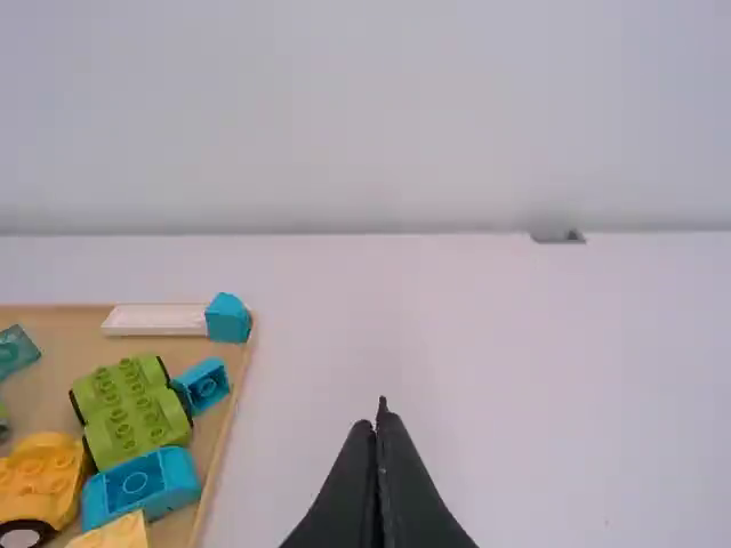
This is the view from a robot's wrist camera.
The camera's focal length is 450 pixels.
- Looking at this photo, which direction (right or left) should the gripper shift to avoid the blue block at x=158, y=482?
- right
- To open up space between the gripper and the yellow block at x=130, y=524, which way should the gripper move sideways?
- right
